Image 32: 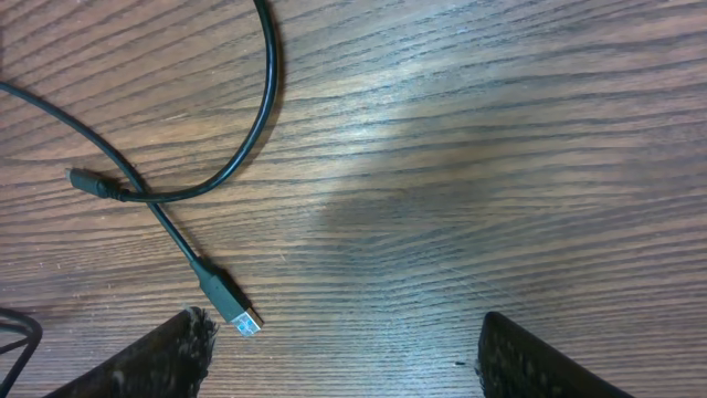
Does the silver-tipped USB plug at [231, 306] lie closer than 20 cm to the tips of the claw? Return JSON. {"value": true}
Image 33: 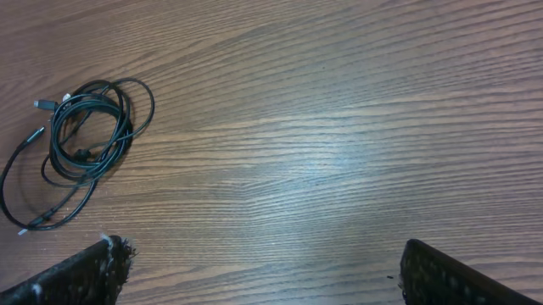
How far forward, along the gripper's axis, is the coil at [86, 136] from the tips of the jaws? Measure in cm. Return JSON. {"value_cm": 28.4}
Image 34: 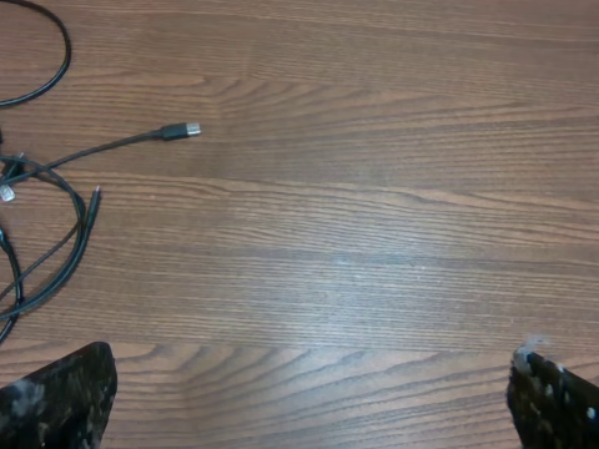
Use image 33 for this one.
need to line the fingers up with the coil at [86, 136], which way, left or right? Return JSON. {"value": "left"}
